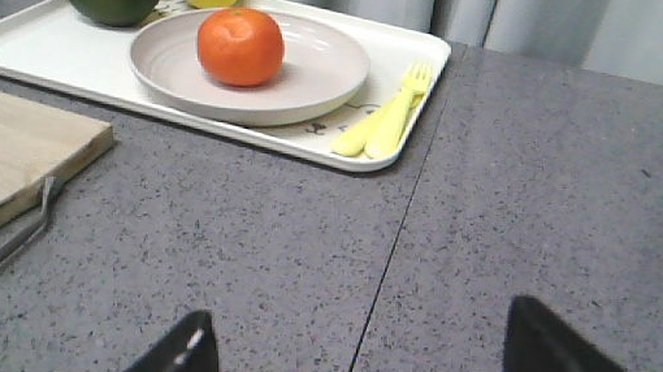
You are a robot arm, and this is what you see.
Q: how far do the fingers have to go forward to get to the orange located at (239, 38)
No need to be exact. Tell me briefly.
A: Approx. 0.41 meters.
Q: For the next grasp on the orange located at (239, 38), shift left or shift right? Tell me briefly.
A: Left, I think.
